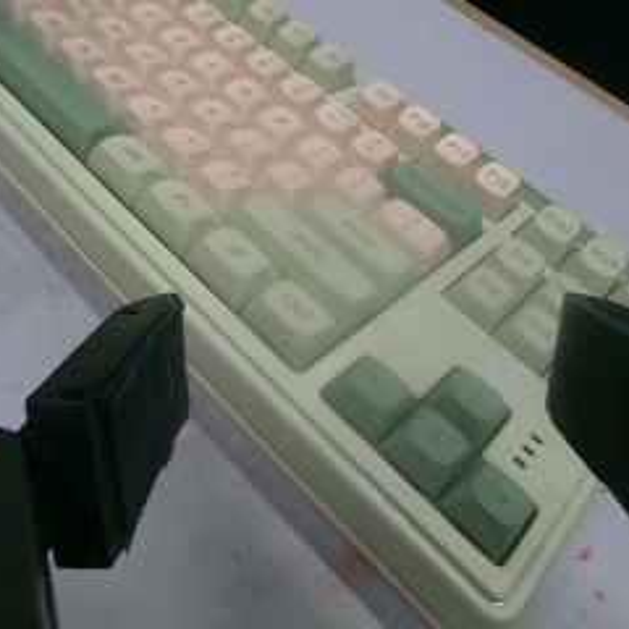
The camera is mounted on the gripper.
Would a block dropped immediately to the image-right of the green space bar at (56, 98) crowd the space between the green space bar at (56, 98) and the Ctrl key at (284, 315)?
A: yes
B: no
A: yes
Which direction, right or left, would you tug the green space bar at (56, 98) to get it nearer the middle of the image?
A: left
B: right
B: right
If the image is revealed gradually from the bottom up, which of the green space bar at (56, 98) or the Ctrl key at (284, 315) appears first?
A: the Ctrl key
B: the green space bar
A: the Ctrl key
